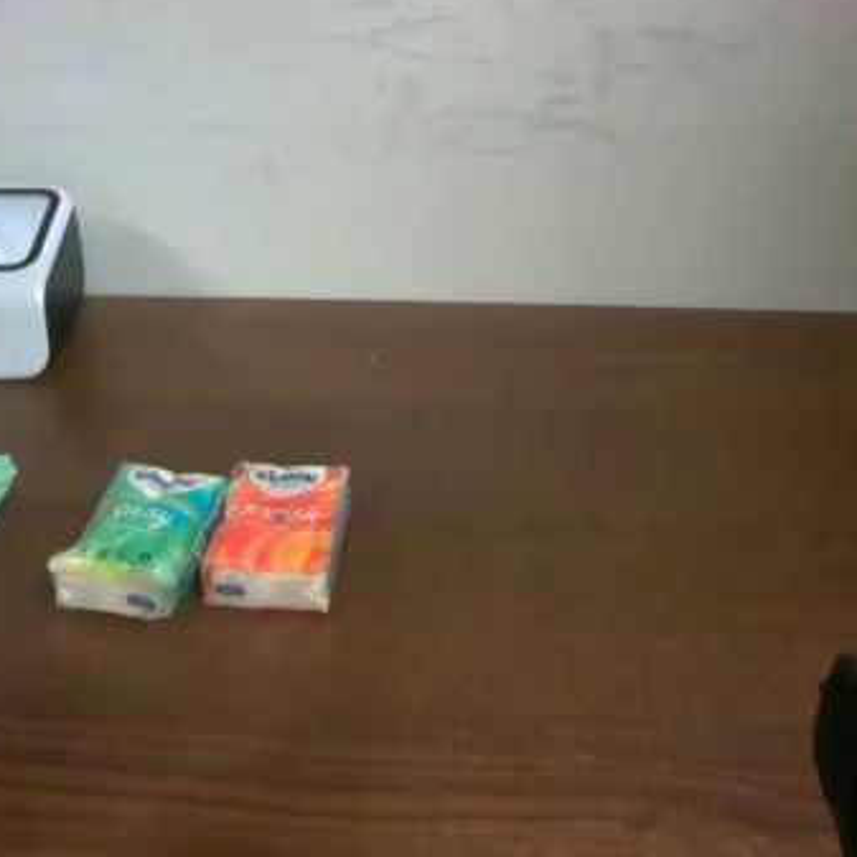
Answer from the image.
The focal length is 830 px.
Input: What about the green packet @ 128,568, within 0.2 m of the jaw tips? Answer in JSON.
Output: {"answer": false}
